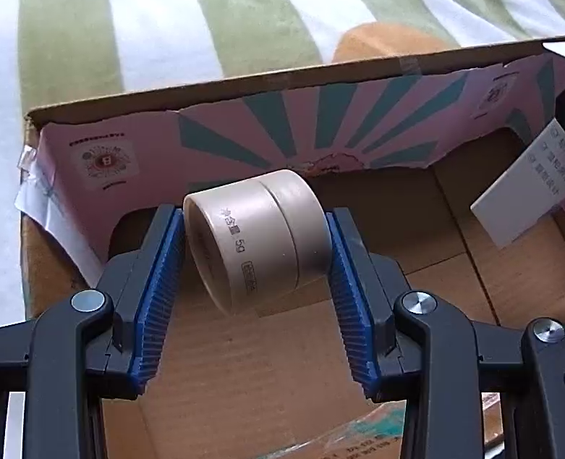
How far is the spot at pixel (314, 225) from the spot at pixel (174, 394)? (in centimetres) Approximately 15.7 cm.
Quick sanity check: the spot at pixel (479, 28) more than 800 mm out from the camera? No
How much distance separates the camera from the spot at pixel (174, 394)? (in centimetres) The spot at pixel (174, 394) sits about 22.0 cm away.
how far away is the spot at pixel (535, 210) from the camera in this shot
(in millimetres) 165 mm or so.
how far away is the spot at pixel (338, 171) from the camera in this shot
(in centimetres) That's 27.1 cm.
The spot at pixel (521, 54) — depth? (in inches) The depth is 8.7 in.
